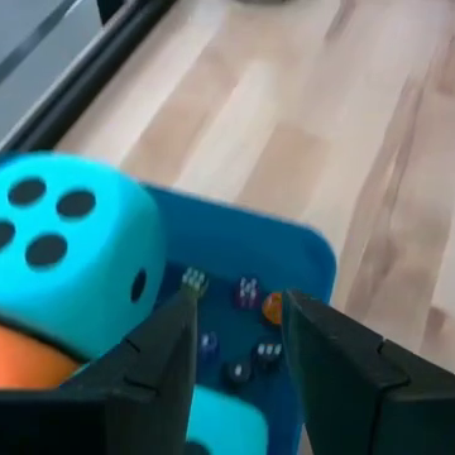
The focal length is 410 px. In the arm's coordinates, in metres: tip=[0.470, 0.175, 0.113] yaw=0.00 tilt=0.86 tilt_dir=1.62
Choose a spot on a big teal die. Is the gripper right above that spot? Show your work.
Big teal die: pixel (51, 257)
Where the gripper would land: (237, 378)
Error right in the image ≈ -0.074 m
Error up in the image ≈ 0.033 m
Image right, in the arm's axes = (cos(yaw), sin(yaw)) = (cos(0.00), sin(0.00)) = (1.000, 0.000)
Image up, in the arm's axes = (-sin(yaw), cos(yaw)) = (0.000, 1.000)
Move = error right · image right + error up · image up = -0.074 · (1.000, 0.000) + 0.033 · (0.000, 1.000) = (-0.074, 0.033) m
Goal = tip + move = (0.470, 0.175) + (-0.074, 0.033) = (0.396, 0.208) m
Distance to move = √((-0.074)² + 0.033²) = 0.081 m
Lined up (within 0.02 m)? 0.081 ≥ 0.02, so no
